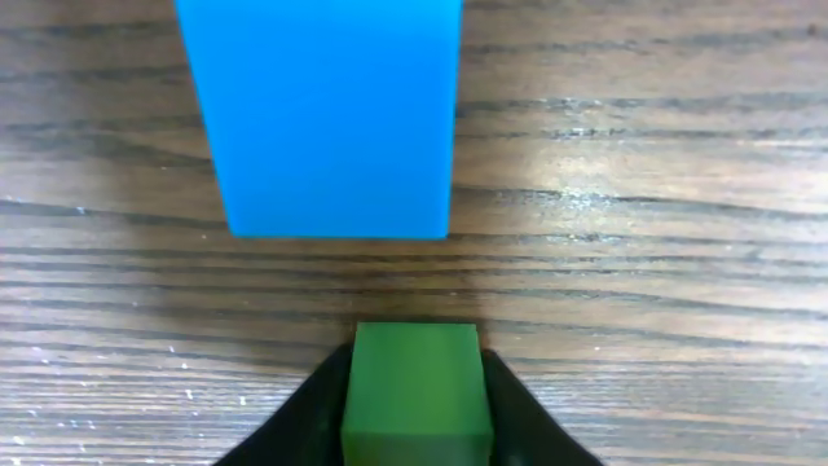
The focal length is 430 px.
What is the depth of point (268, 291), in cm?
8.8
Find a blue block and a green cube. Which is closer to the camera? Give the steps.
Blue block: at (326, 73), depth: about 4.0 cm
Green cube: at (418, 420), depth: about 7.1 cm
Depths: 4.0 < 7.1
Answer: blue block
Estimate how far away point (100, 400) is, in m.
0.105
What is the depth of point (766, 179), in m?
0.075
